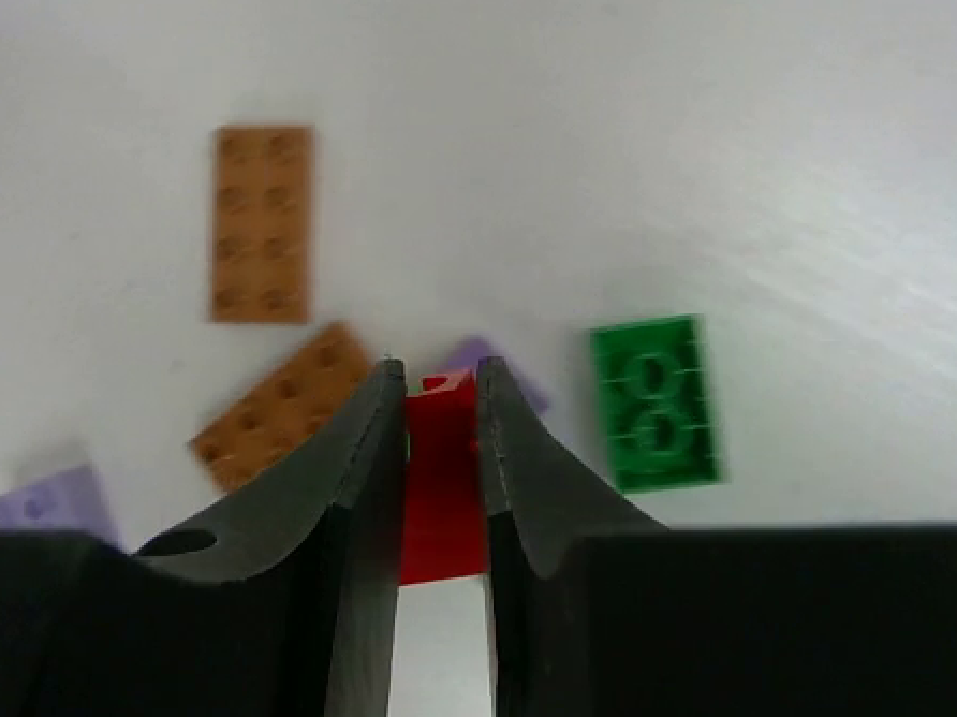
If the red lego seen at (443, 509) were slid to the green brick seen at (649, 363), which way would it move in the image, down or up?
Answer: Up
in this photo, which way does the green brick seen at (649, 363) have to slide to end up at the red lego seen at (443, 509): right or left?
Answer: Left
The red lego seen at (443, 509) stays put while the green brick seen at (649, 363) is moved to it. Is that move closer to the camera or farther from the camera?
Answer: Closer
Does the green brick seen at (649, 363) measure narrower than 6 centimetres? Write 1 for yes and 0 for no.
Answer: 1
